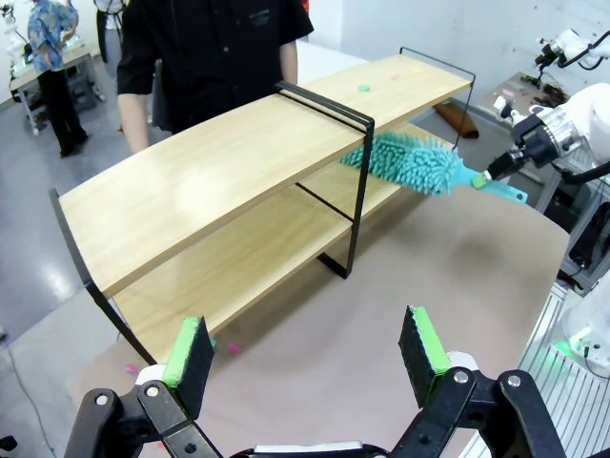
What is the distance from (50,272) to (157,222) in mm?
1955

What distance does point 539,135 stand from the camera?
494 mm

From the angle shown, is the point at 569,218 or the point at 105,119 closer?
the point at 569,218

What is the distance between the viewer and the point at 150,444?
0.469m

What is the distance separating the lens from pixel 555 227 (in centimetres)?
83.3

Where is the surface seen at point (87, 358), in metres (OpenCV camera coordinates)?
(-1.055, 0.598, 1.364)

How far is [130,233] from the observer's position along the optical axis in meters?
0.338

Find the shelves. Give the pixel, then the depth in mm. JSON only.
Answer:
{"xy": [220, 162], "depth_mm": 421}

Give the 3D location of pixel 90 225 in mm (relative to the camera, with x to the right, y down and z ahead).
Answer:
(-248, -10, 345)

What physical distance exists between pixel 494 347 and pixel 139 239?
25.73 inches

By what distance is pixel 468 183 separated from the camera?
0.617 meters

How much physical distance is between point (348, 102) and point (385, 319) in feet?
1.347

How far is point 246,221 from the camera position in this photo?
605mm

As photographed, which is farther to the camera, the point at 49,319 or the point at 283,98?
the point at 49,319

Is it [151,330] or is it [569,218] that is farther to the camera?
[569,218]

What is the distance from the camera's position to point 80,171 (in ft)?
7.761

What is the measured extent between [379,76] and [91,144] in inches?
116.02

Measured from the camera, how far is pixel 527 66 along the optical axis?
2.398 metres
